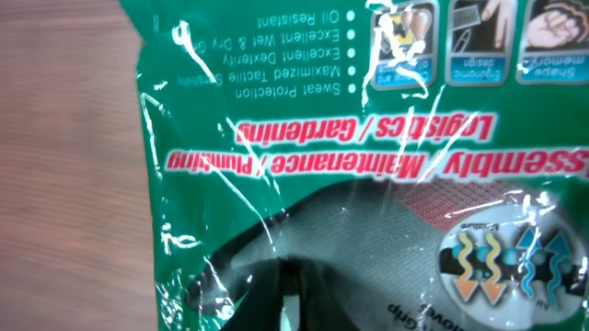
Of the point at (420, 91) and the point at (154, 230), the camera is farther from the point at (154, 230).
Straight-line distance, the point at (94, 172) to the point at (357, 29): 116 mm.
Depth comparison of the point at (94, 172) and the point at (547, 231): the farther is the point at (94, 172).
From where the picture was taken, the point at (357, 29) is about 87 mm away.
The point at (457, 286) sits 86 mm from the camera.
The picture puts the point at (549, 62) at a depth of 78 mm.
